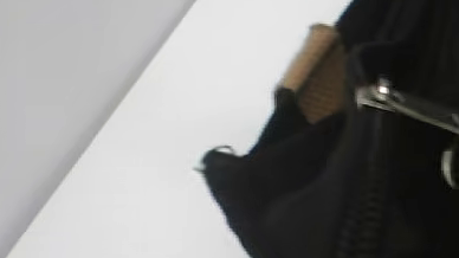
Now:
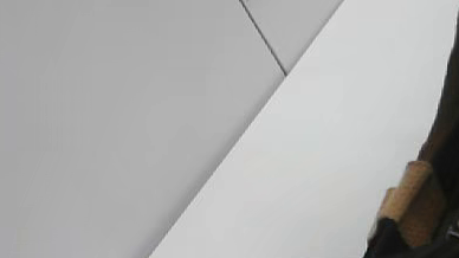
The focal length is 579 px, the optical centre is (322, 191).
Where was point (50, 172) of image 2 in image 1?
out of view
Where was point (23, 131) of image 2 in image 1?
out of view
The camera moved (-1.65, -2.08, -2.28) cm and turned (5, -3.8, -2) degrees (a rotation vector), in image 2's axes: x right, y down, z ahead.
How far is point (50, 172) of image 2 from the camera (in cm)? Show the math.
In image 1: out of view, so can't triangulate
Estimated depth ≈ 44.5 cm
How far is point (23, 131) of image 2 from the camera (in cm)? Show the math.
In image 1: out of view, so can't triangulate
Estimated depth ≈ 42.3 cm
